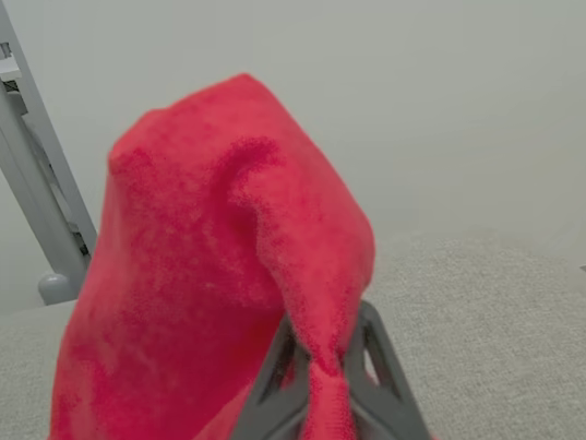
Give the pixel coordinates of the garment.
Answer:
(181,295)

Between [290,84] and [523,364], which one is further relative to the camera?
[290,84]

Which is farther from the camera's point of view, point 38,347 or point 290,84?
point 290,84

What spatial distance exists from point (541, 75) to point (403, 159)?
0.626 feet

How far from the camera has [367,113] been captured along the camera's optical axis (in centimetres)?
63.9

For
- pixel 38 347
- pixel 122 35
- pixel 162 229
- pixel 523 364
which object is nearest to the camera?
pixel 162 229

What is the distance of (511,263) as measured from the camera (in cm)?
36.7

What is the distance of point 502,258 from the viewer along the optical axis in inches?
14.79

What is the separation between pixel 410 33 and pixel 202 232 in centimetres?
56.7

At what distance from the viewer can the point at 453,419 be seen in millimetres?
243

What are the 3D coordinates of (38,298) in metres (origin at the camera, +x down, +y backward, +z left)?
(0.099, -0.680, 0.317)

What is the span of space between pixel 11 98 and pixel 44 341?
33.8 cm

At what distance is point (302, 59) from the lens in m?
0.602

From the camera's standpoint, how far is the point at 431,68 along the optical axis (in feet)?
2.048

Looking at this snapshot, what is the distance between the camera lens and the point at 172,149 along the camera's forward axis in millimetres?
95

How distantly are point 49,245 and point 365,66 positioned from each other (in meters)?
0.423

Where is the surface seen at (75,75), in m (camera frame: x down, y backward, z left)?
(-0.147, -0.582, 0.224)

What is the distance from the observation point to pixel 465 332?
11.79 inches
